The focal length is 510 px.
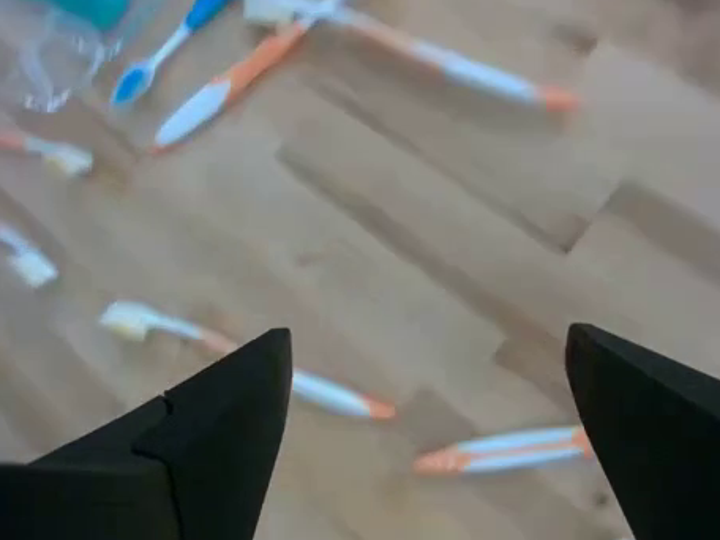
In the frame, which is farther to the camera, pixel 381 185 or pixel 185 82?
pixel 185 82

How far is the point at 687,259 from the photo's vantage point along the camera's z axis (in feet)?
0.668

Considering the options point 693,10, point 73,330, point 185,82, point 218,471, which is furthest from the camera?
point 73,330

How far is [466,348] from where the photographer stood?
240mm

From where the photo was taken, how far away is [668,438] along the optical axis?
0.254 ft

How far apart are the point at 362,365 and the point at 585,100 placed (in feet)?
0.534

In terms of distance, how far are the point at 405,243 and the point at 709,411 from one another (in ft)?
0.623

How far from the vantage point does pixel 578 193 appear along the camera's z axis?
22.1 centimetres

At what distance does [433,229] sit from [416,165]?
33 mm

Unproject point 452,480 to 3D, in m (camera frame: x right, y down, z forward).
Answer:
(0.044, 0.100, 0.241)

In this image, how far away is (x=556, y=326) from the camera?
224 millimetres

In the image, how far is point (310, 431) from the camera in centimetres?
27.2

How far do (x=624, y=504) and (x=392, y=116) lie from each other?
208 mm

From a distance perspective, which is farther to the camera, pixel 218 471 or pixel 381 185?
pixel 381 185

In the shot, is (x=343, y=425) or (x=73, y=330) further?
(x=73, y=330)

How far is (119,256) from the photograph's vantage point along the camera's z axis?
1.070 feet

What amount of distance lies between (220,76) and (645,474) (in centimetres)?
27.8

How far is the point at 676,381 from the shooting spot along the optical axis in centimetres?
7.8

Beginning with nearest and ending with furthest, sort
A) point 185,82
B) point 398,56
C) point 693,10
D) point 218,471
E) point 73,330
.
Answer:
point 218,471 → point 693,10 → point 398,56 → point 185,82 → point 73,330

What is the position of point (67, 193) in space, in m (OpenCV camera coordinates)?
(-0.190, -0.050, 0.345)

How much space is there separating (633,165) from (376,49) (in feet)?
0.448

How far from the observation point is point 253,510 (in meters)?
0.088

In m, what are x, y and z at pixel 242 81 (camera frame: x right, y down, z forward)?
(-0.064, -0.104, 0.285)
